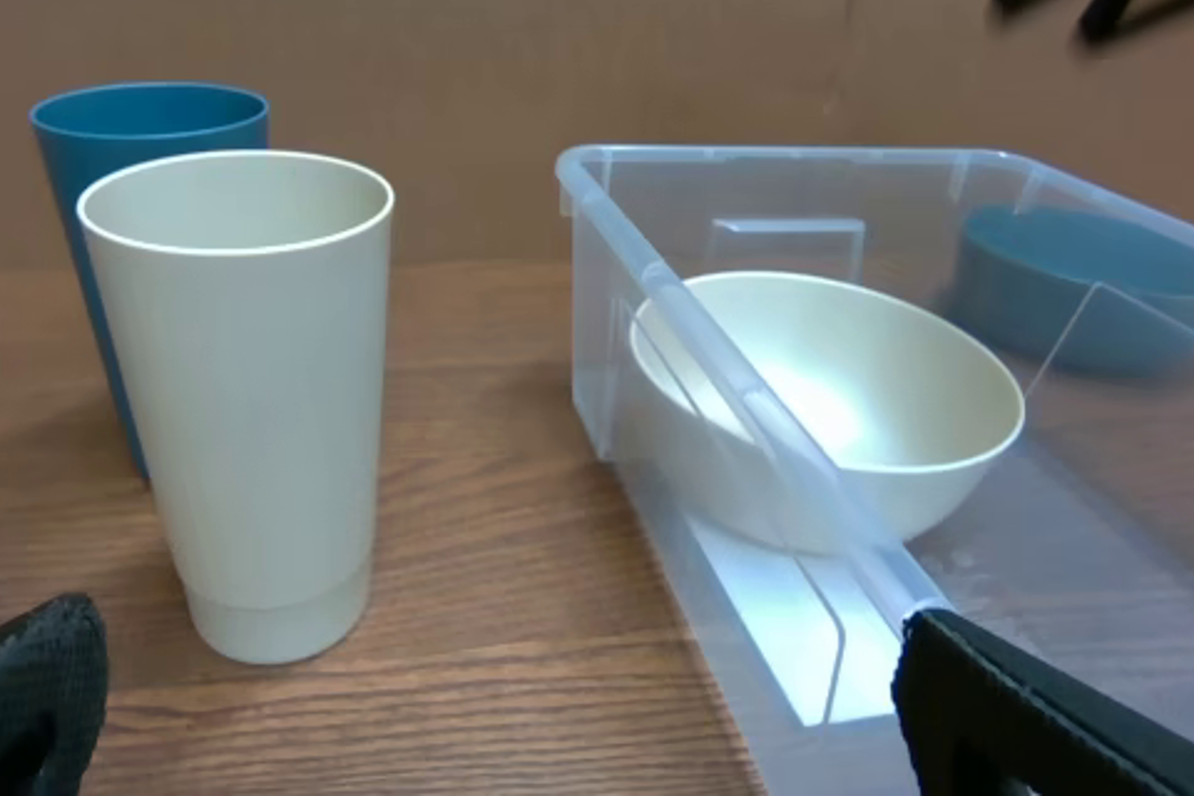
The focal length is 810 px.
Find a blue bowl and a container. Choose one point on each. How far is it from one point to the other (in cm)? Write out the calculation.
Blue bowl: at (1038, 252), depth: about 43.4 cm
Container: at (1115, 555), depth: about 36.5 cm
Gap across the image: about 14.7 cm
Depth gap = 43.4 - 36.5 = 6.9 cm
Distance = sqrt(gap across the image^2 + depth gap^2) = sqrt(14.7^2 + 6.9^2) = 16.2 cm
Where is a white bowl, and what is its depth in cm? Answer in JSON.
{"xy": [899, 394], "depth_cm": 40.1}
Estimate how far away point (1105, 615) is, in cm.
33.3
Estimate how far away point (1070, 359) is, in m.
0.42
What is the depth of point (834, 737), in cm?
21.1
